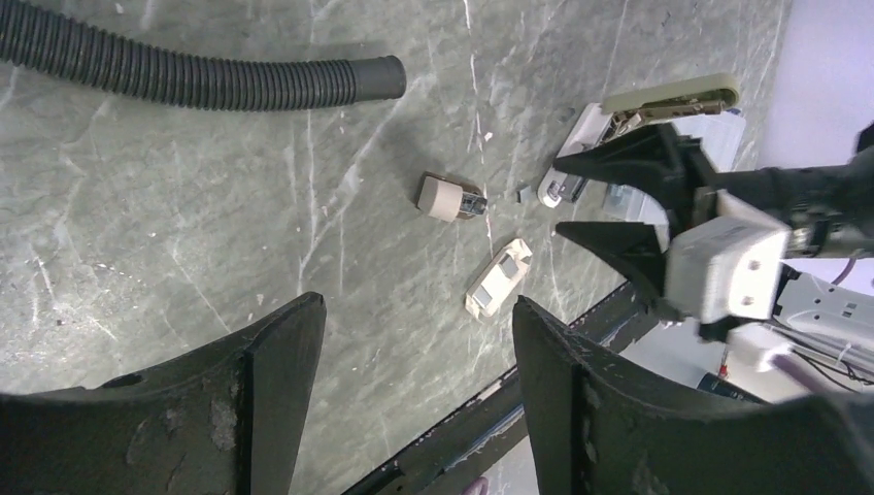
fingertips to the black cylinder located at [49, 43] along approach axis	3.4 inches
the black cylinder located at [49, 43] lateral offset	Left: 5.6 inches
